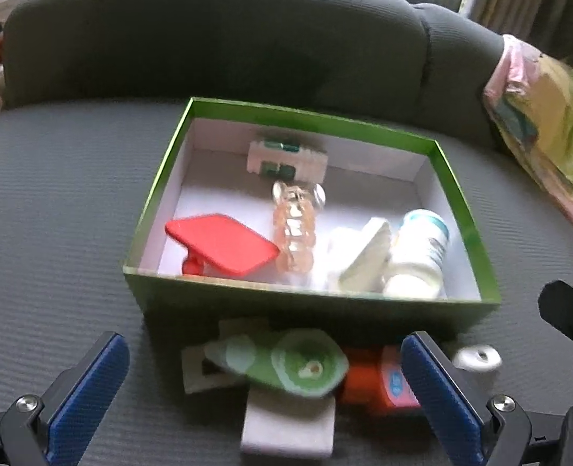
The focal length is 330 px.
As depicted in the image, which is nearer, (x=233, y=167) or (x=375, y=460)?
(x=375, y=460)

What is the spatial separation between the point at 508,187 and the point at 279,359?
1.650 ft

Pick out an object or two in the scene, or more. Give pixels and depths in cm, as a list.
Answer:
- grey sofa seat [4,248]: 22.8 cm
- green box [312,295]: 19.3 cm
- white block [288,426]: 17.8 cm
- peach ribbed bottle [296,226]: 27.7 cm

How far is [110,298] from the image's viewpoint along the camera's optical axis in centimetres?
23.1

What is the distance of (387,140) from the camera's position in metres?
0.343

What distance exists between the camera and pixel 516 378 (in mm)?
244

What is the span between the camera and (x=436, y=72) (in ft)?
1.605

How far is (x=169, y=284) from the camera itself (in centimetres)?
18.7

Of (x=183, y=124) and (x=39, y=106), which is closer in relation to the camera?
(x=183, y=124)

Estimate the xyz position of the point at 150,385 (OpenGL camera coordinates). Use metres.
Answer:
(-0.094, -0.107, -0.197)

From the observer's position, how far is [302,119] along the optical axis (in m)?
0.327

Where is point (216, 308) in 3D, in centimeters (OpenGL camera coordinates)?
(-4.6, -5.0, -20.9)

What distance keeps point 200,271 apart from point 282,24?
0.413 metres

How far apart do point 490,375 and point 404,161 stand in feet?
0.839

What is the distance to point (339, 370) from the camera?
194 mm

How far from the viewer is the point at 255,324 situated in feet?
0.679

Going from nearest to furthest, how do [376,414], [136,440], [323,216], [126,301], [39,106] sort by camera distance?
[136,440], [376,414], [126,301], [323,216], [39,106]

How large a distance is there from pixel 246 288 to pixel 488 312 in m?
0.193
